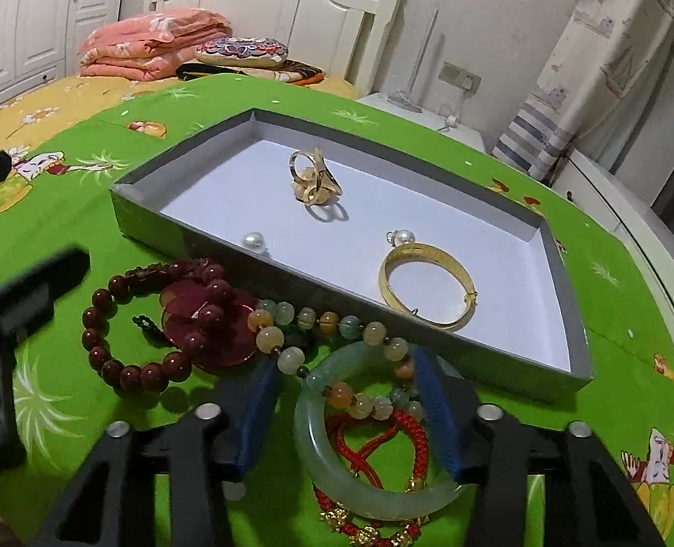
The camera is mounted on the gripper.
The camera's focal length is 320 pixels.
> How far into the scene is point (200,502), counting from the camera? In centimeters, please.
Somewhere near 4.6 centimeters.
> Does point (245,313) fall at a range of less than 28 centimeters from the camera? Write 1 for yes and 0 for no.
1
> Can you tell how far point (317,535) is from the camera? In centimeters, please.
Somewhere near 8.7 centimeters.
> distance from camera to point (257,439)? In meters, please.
Approximately 0.074 meters.
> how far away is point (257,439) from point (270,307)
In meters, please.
My estimate is 0.062 meters.
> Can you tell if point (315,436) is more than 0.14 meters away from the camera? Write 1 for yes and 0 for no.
0
